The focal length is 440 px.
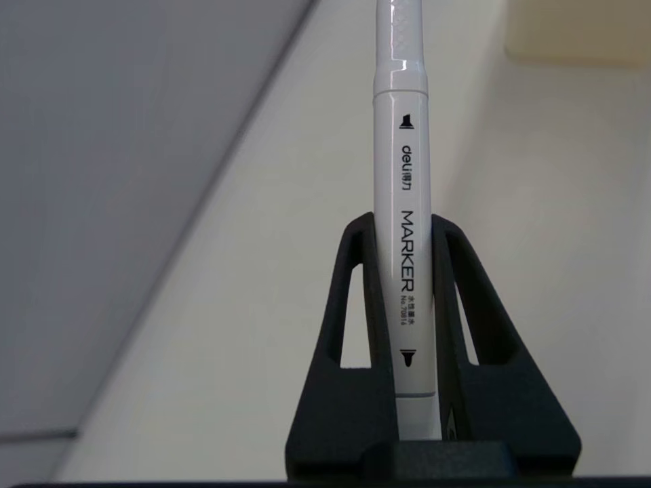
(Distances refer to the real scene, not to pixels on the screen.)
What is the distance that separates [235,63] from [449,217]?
173 millimetres

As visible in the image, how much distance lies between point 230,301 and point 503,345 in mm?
211

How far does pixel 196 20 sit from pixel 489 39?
7.20 inches

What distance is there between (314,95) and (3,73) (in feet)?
0.568

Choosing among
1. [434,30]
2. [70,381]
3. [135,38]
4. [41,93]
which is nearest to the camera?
[41,93]

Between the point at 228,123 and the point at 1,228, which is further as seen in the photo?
the point at 228,123

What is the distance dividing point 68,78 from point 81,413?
0.186 metres

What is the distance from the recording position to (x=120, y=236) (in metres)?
0.259

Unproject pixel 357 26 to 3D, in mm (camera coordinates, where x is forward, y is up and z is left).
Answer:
(318, 158, -24)

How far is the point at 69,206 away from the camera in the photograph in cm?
22.8

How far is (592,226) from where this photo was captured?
0.724 ft

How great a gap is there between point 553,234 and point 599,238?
0.075ft

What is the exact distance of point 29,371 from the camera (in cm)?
23.3

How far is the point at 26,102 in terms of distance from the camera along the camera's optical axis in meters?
0.198

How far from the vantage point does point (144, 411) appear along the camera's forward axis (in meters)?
0.266

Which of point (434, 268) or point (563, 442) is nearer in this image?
point (563, 442)

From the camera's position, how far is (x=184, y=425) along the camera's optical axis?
0.838 ft

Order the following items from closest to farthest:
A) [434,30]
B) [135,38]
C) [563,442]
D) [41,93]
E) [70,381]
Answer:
1. [563,442]
2. [41,93]
3. [135,38]
4. [70,381]
5. [434,30]

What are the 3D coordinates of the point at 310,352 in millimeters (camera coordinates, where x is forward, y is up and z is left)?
(247, -61, 8)

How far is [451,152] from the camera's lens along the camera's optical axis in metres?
0.262

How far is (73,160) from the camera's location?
0.223 meters

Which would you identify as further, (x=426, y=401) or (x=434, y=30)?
(x=434, y=30)

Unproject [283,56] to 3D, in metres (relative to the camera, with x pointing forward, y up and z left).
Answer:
(0.329, 0.138, 0.030)
